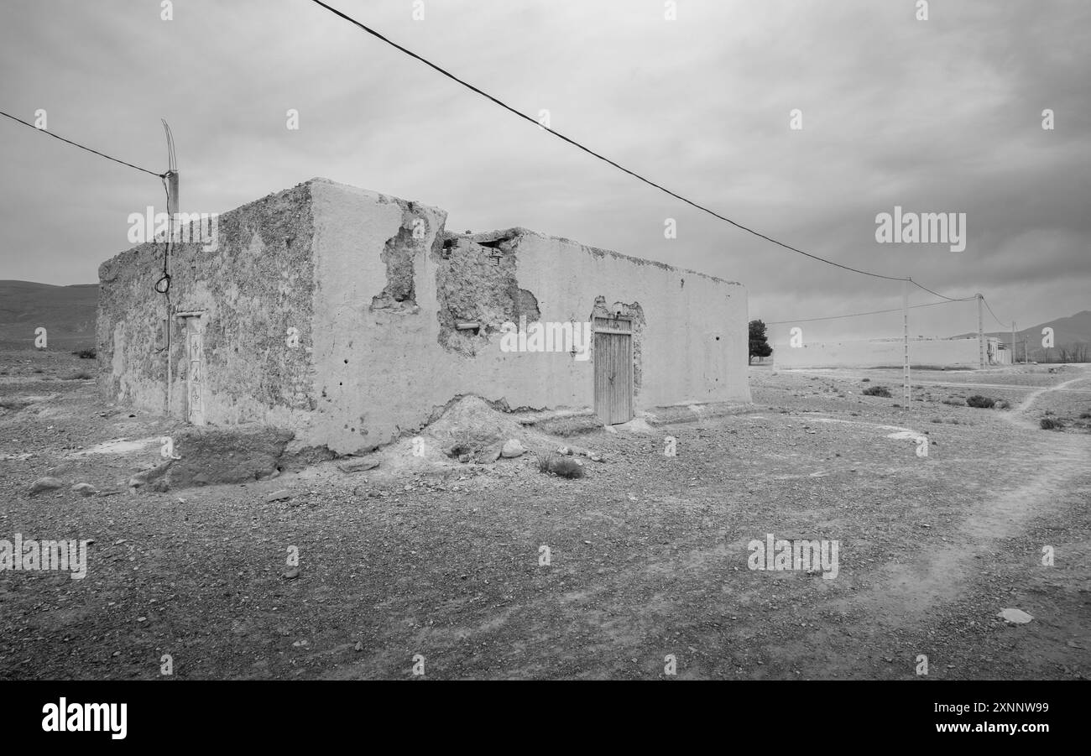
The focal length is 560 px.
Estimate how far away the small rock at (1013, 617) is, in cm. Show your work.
Opposite edges: (998, 612), (1033, 620)
Actual size ≈ 20.3 cm
Size in pixels = √((1033 − 998)² + (620 − 612)²) = 36 px
Depth = focal length × actual size ÷ size in pixels = 560 × 20.3 ÷ 36 = 315.8 cm
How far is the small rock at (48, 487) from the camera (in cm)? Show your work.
Opposite edges: (26, 491), (64, 483)
Actual size ≈ 40.5 cm
Size in pixels = √((64 − 26)² + (491 − 483)²) = 39 px
Depth = focal length × actual size ÷ size in pixels = 560 × 40.5 ÷ 39 = 581.5 cm
